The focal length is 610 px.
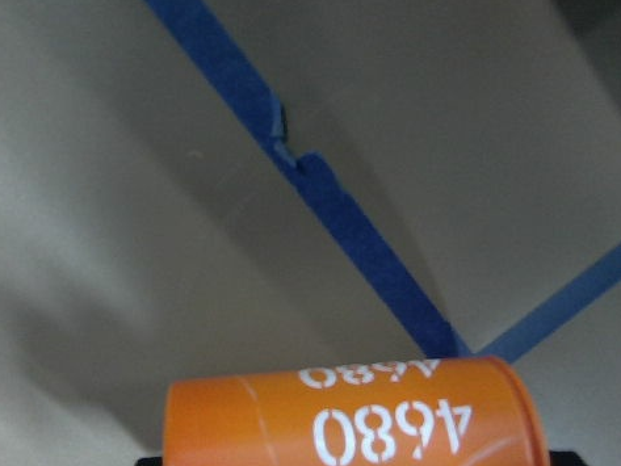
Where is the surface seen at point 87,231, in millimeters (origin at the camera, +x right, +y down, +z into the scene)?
(-53, 0, 144)

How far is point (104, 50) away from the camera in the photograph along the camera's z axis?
134 mm

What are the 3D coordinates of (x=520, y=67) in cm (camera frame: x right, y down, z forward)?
(5.1, -4.0, 15.0)

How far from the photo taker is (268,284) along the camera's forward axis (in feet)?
0.507

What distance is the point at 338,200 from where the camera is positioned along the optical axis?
0.498ft

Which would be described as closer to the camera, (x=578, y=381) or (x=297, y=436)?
(x=297, y=436)

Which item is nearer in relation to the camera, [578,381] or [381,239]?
[381,239]

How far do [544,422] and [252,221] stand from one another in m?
0.107

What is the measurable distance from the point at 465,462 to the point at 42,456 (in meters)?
0.107

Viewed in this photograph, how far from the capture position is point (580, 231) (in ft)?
0.543

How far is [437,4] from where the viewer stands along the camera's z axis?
0.143 meters

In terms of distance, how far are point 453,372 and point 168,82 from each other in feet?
0.298

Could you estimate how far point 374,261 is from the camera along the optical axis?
0.158m

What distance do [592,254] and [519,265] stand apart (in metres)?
0.022

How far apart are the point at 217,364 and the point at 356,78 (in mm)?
80

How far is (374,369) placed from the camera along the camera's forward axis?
0.135 m

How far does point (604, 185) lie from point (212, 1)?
0.110m

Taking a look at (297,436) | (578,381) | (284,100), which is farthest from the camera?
(578,381)

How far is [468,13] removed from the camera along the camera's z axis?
5.69 inches

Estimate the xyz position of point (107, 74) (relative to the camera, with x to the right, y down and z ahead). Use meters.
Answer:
(-0.045, -0.035, 0.136)

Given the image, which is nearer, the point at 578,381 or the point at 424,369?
the point at 424,369

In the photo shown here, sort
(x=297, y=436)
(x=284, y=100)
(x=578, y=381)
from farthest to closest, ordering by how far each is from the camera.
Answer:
(x=578, y=381) > (x=284, y=100) > (x=297, y=436)

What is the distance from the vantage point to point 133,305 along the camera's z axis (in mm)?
150
